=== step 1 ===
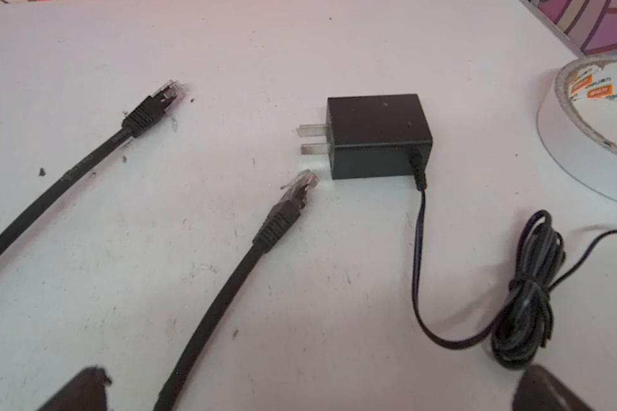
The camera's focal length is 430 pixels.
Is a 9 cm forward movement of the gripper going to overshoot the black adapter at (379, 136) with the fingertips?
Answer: no
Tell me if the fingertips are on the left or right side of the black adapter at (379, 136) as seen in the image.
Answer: left
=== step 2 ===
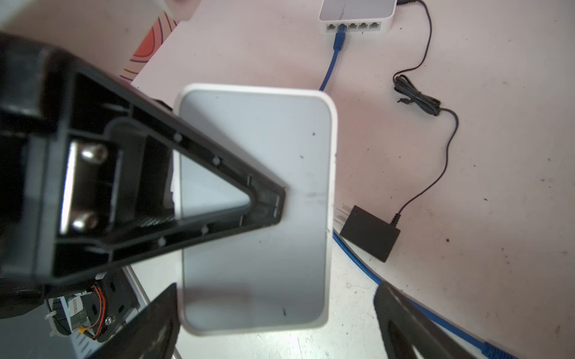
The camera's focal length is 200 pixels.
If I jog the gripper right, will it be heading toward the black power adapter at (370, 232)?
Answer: yes
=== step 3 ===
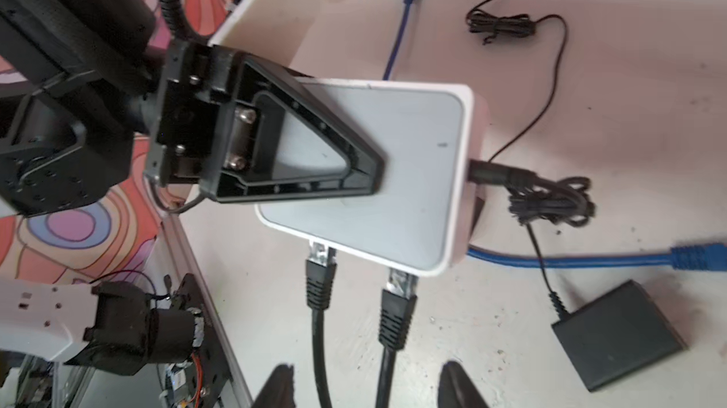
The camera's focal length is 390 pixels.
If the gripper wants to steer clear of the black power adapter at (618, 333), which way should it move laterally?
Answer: left
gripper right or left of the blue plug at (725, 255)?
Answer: left
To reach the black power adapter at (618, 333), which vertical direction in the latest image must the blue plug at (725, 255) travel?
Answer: down
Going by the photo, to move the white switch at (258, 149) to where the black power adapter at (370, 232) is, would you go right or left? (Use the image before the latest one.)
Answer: right
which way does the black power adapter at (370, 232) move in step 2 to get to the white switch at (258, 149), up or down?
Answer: up
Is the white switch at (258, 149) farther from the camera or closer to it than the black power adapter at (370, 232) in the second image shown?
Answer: closer
